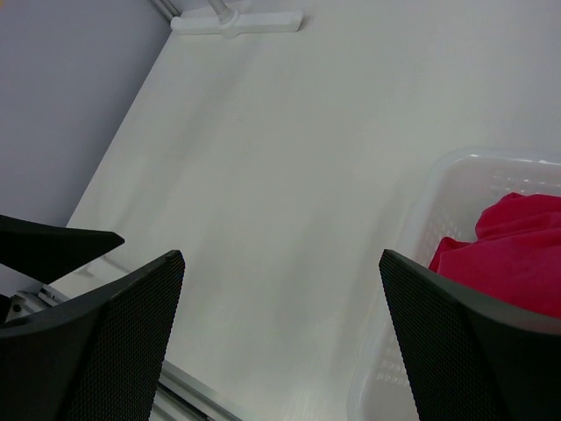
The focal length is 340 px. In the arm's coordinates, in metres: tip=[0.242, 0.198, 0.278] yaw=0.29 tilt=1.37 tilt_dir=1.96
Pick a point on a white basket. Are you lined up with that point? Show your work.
White basket: pixel (468, 180)
Going straight down, the gripper lands at: (372, 319)
Error right in the picture ~ 0.097 m
Error up in the picture ~ 0.115 m
Picture right, in the arm's axes = (cos(yaw), sin(yaw)) = (cos(0.29), sin(0.29)) = (0.958, 0.286)
Picture up, in the arm's axes = (-sin(yaw), cos(yaw)) = (-0.286, 0.958)
Move = error right * picture right + error up * picture up = 0.097 * (0.958, 0.286) + 0.115 * (-0.286, 0.958) = (0.060, 0.138) m
Goal = tip + move = (0.242, 0.198) + (0.060, 0.138) = (0.302, 0.336) m
Distance to move = sqrt(0.060**2 + 0.138**2) = 0.150 m
Lined up (within 0.02 m)? 0.150 >= 0.02, so no
